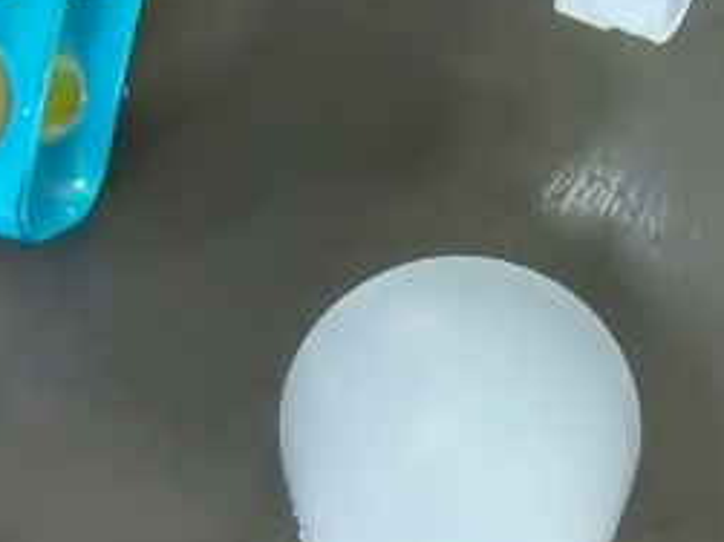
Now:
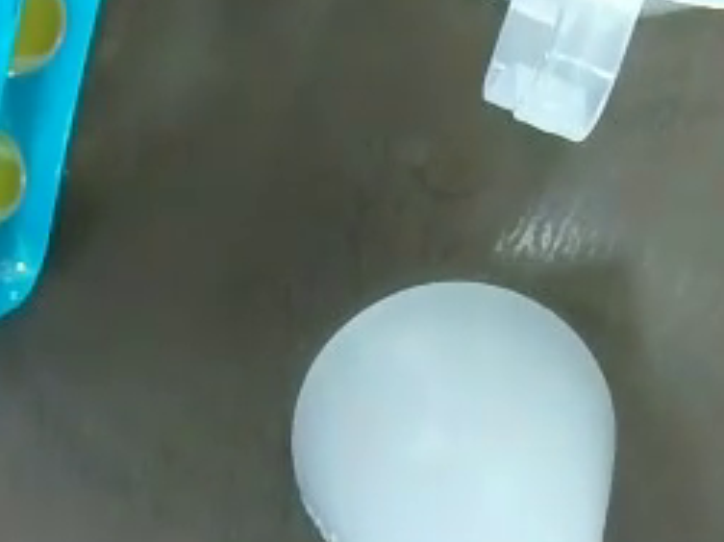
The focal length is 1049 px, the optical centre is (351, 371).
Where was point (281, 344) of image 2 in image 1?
[344, 265]
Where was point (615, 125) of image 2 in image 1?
[683, 46]
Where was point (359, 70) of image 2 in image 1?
out of view
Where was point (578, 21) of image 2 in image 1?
out of view
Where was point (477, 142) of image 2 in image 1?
[544, 62]
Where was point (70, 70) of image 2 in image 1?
out of view
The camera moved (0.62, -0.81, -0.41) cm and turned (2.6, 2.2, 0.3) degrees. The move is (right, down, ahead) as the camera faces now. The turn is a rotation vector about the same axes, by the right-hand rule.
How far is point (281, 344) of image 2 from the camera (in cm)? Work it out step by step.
Same point in image 1: (344, 265)
Lens distortion: small
Corrected for the turn = (344, 265) rotated by (-2.6, -2.2, -0.3) degrees = (303, 313)
Shift in y = 313 - 344 = -31 px
Pixels from centre = 313 - 371 = -58 px
Depth = (focal length * move down - pixels from centre * move ahead) / shift = (1049 * (-0.81) - (-58) * (-0.41)) / (-31) = (-849.69 - 23.78) / (-31) = -873.47 / (-31) = 28.2 cm
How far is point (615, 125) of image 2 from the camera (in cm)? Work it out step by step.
Same point in image 1: (683, 46)
Lens distortion: too large to triangulate
Depth: about 26.1 cm
